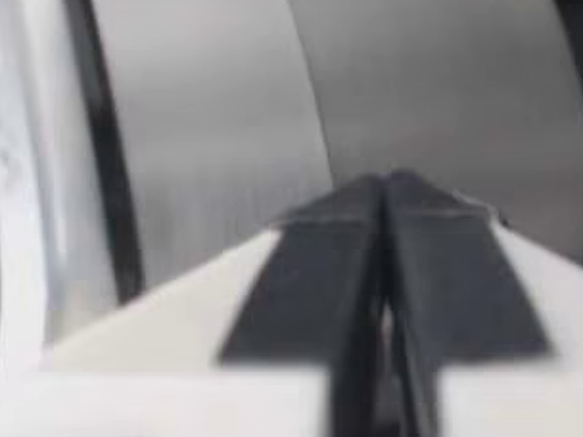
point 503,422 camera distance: 63 millimeters
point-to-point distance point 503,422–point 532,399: 3 millimeters
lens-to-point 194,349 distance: 74 millimeters
